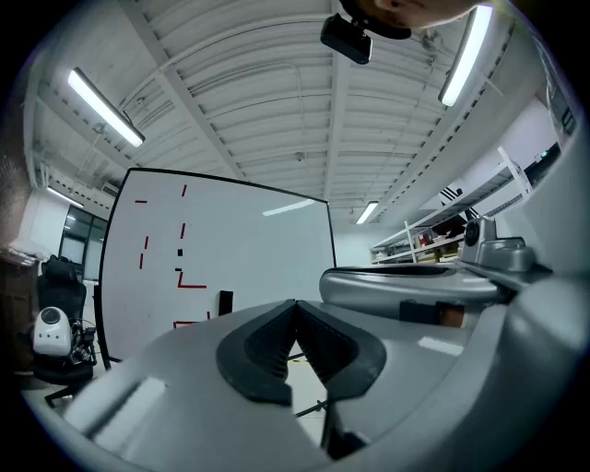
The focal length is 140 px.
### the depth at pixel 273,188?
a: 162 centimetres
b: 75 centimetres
b

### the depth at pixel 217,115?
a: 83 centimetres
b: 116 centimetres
b

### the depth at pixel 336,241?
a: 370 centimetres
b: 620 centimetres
a

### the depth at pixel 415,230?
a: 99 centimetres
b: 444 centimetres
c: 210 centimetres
c

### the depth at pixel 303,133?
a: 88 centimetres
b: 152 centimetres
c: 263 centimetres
b

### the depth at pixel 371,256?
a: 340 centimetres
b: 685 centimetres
a

